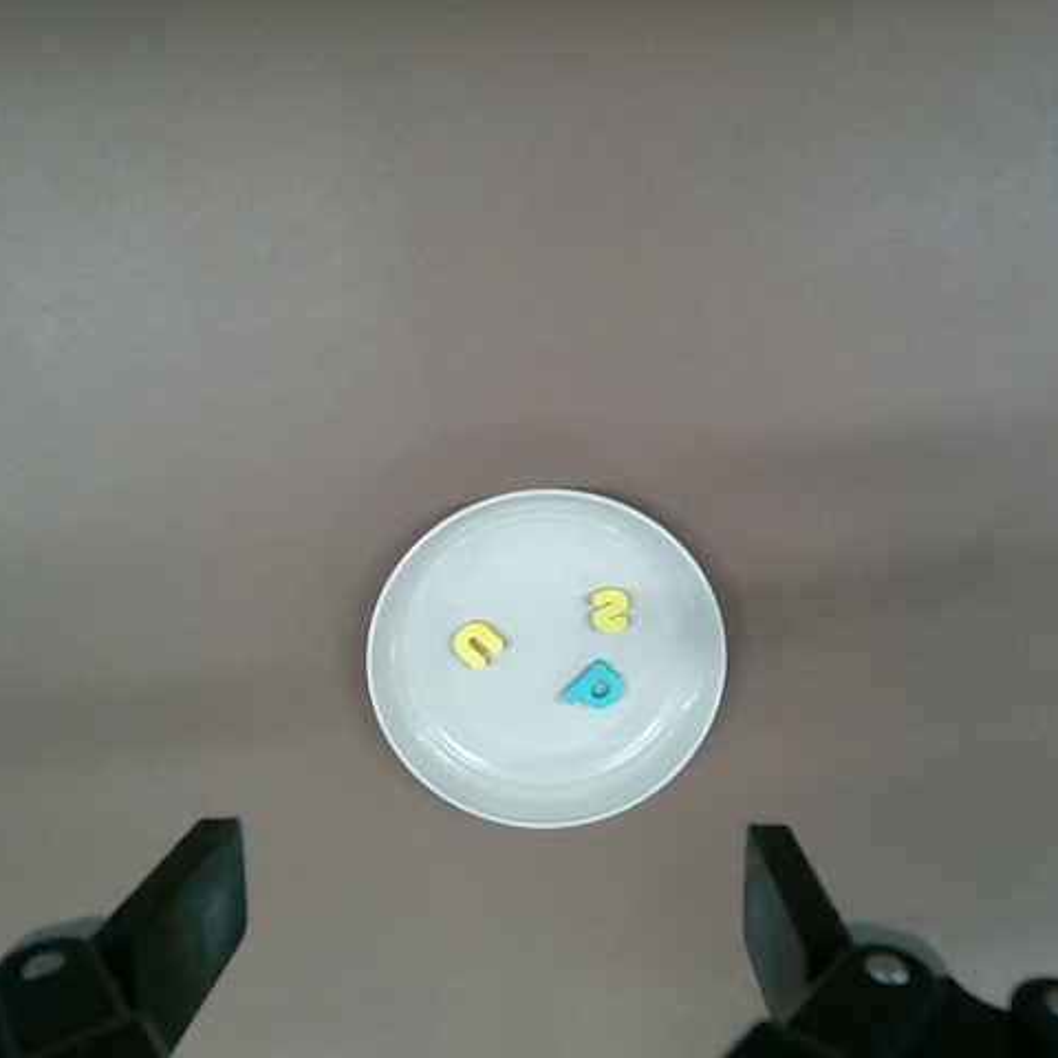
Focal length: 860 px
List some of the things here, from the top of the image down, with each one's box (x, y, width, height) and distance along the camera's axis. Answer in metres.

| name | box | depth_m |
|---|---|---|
| white plate | [366, 489, 361, 340] | 0.491 |
| yellow letter | [591, 589, 39, 44] | 0.479 |
| yellow letter | [452, 622, 53, 48] | 0.486 |
| blue letter | [564, 661, 60, 49] | 0.494 |

